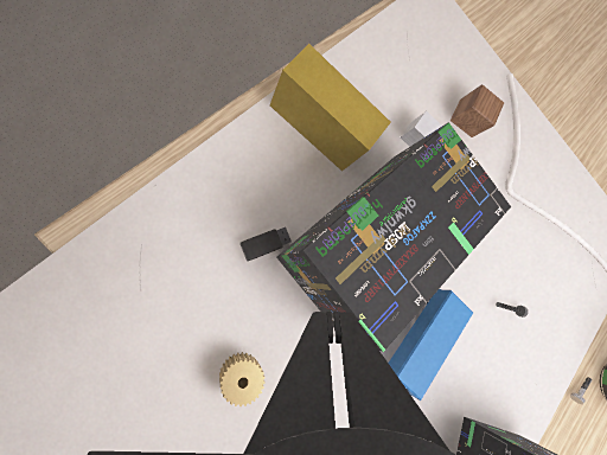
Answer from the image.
what depth is the bolt near 518,309 at
Measure in cm. No need to be exact. Digits only. 33
Camera-to-gear near 244,386 range? Measure in cm. No need to be exact. Digits only. 23
quick q: the plug near 264,243 farther from cam than the box near 397,236? True or false? True
Let me know the depth of the block near 327,109. Measure in cm. No need to be exact. Digits only. 25
What's the camera depth reading for pixel 598,273? Measure in cm. No need to be exact. Digits only. 38
Is pixel 301,295 nearer the camera than pixel 12,57, or is it the reverse? pixel 301,295
